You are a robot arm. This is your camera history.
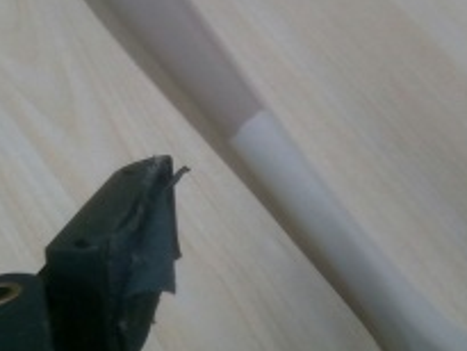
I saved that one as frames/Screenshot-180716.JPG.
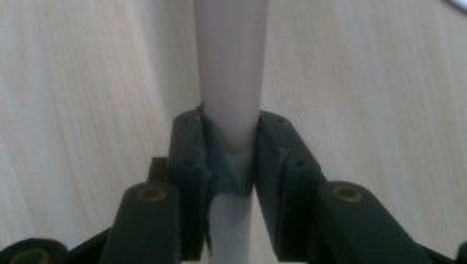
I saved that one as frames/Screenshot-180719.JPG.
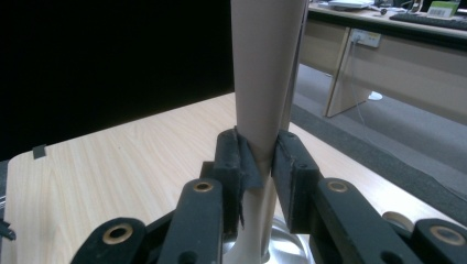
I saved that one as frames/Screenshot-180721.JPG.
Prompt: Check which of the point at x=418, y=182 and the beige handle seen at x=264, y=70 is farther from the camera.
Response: the point at x=418, y=182

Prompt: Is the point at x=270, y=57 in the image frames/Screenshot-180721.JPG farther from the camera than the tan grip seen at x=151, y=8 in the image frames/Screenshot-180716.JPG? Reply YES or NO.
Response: NO

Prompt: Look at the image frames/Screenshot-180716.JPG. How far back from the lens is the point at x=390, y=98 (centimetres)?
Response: approx. 17.2 cm

